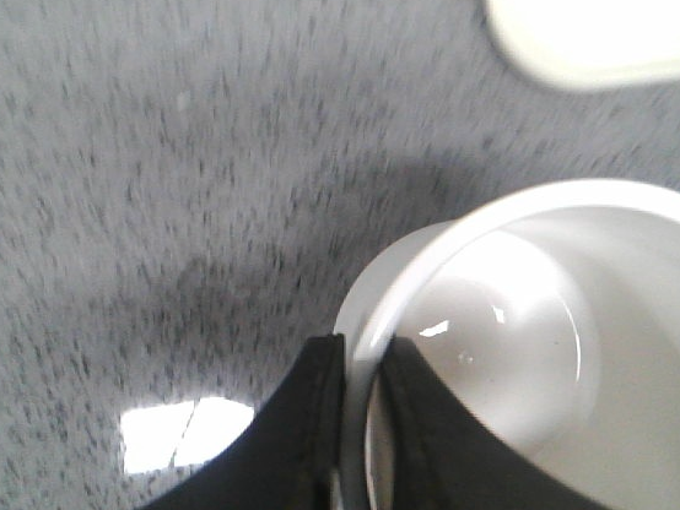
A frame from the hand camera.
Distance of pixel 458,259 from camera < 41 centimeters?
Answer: Yes.
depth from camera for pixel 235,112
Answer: Around 21.4 centimeters.
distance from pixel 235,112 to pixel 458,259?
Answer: Around 9.7 centimeters.
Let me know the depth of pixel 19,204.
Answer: Around 20.7 centimeters.
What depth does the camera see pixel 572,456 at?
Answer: Around 16.7 centimeters.
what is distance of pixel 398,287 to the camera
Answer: Around 10.5 centimeters.
